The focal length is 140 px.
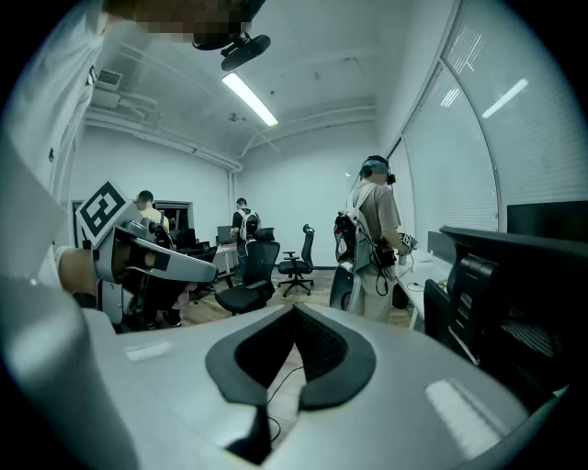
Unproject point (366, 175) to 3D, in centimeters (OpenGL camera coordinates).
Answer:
(53.0, 43.3, -90.1)

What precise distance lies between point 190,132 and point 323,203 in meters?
3.284

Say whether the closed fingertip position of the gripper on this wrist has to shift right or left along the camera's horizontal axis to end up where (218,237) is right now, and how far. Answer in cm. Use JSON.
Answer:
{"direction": "left", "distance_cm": 168.7}

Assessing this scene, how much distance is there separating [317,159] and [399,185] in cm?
181.5

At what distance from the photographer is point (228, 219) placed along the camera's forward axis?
137.89 inches

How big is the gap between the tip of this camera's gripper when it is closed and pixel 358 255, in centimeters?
80.9

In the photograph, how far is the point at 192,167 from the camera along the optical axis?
2465 mm

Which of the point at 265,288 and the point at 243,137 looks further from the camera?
the point at 243,137

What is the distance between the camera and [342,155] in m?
2.747

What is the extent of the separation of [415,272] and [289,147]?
3.475 metres

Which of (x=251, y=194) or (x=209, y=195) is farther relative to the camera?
(x=251, y=194)

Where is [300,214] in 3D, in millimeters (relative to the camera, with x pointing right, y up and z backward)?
(181, 488, -3223)

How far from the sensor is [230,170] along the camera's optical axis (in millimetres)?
3451

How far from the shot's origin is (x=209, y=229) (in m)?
2.934

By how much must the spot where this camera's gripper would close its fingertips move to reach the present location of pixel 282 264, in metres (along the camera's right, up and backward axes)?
(-0.179, -0.467, -2.291)

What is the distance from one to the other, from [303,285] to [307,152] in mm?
2886

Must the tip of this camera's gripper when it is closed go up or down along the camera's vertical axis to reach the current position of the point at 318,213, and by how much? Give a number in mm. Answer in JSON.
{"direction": "up", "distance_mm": 544}

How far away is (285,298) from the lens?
6.855ft

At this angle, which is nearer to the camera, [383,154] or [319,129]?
[383,154]

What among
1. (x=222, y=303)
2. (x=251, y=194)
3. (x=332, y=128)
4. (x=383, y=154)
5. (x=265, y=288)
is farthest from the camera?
(x=251, y=194)

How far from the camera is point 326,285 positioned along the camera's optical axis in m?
2.416

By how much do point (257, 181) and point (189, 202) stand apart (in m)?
1.744

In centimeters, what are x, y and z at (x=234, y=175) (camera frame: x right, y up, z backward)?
(-166.5, 169.7, -362.7)

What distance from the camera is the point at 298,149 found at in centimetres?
303.5

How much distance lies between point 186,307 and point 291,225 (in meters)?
2.671

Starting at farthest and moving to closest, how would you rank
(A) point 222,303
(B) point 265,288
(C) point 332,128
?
(C) point 332,128 → (B) point 265,288 → (A) point 222,303

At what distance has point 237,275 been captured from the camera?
3.168 m
